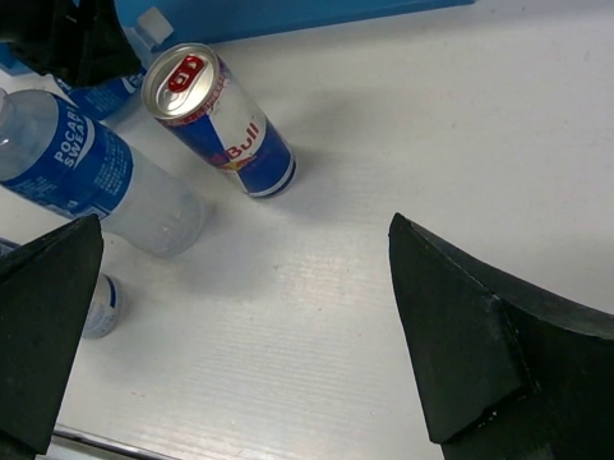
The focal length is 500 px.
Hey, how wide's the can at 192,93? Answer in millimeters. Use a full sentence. The estimated width of the can at 192,93 is 48 mm.
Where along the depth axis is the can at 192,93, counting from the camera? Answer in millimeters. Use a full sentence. Seen from the camera, the can at 192,93 lies at a depth of 288 mm.
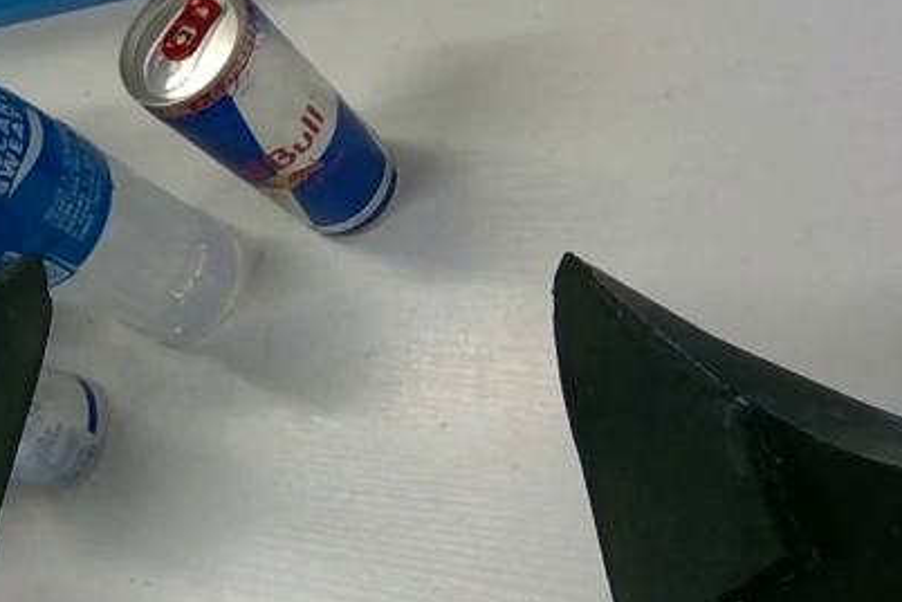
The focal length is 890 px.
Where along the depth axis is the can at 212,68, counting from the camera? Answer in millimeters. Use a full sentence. Seen from the camera, the can at 212,68 lies at a depth of 292 mm.
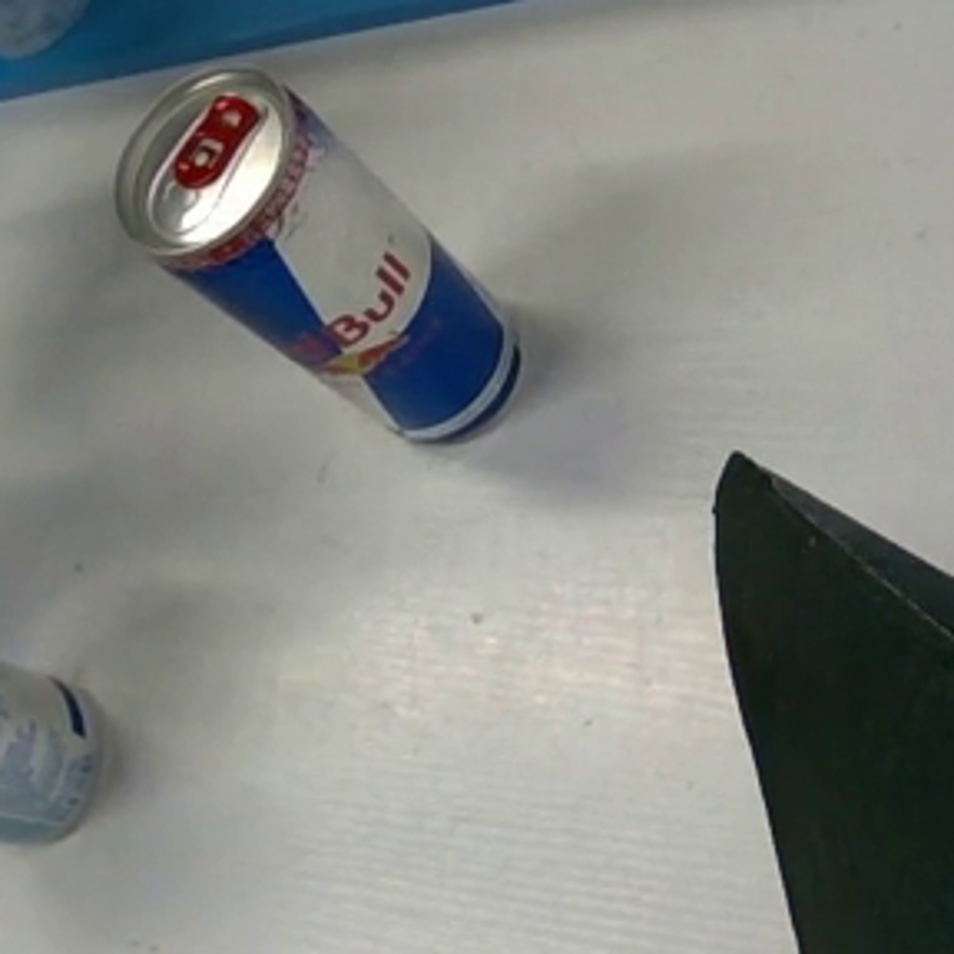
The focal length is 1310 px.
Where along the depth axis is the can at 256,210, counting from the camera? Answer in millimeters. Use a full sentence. Seen from the camera, the can at 256,210 lies at a depth of 296 mm.
